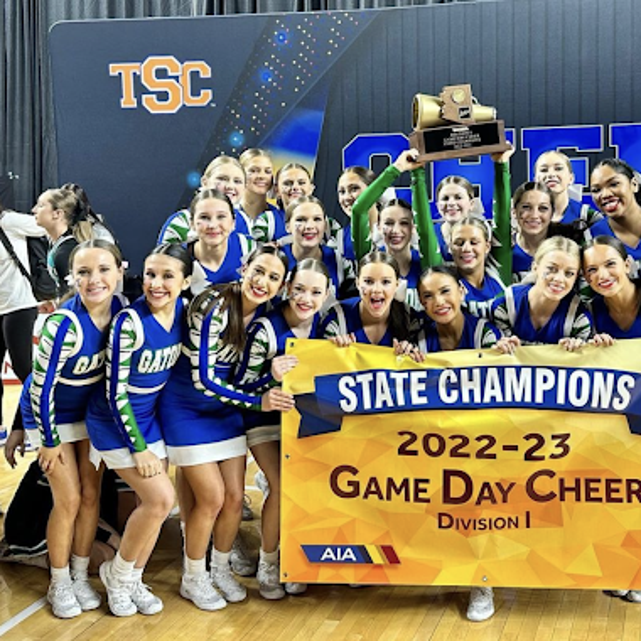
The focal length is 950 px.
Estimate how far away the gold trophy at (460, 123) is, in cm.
347.3
